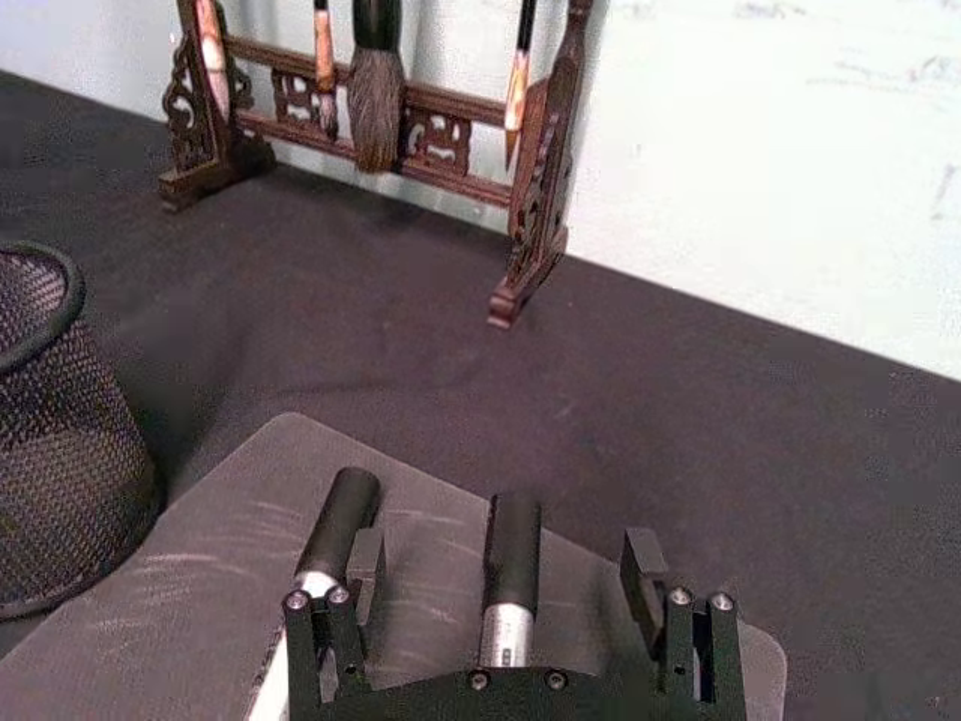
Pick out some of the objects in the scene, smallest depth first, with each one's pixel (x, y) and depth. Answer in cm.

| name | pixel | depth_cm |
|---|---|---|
| black mesh pen holder | [80, 491] | 18.9 |
| gray mat | [182, 630] | 19.8 |
| black and silver marker | [511, 558] | 20.5 |
| black and silver marker | [350, 503] | 21.9 |
| calligraphy brush | [514, 114] | 30.6 |
| calligraphy brush | [377, 80] | 31.1 |
| calligraphy brush | [325, 62] | 33.6 |
| calligraphy brush | [209, 27] | 35.4 |
| wooden brush stand | [210, 153] | 42.3 |

